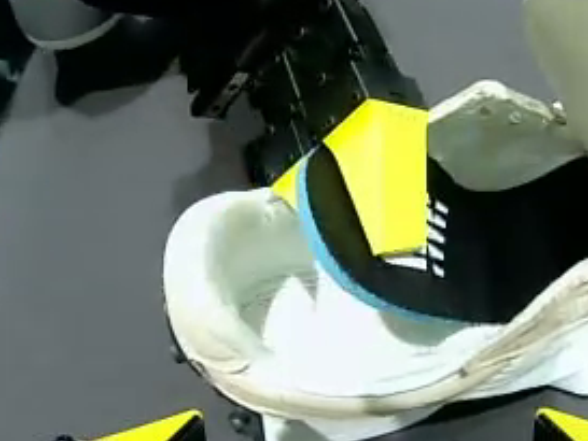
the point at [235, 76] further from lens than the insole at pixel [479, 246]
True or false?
true
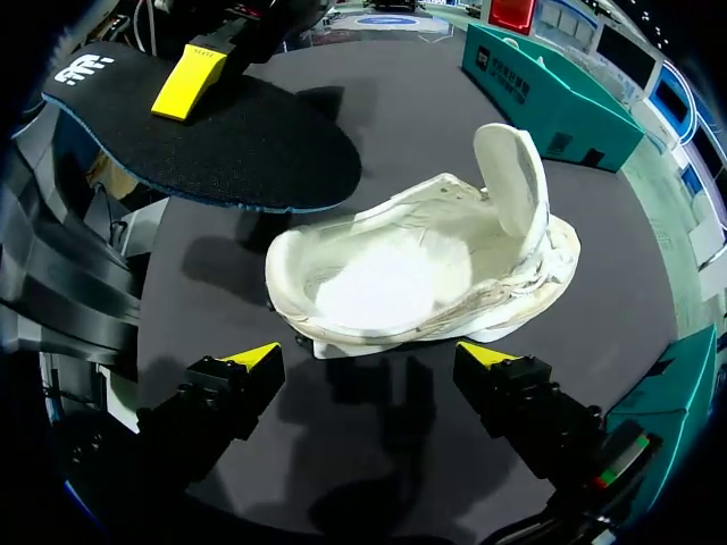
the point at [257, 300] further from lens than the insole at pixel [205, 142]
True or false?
true
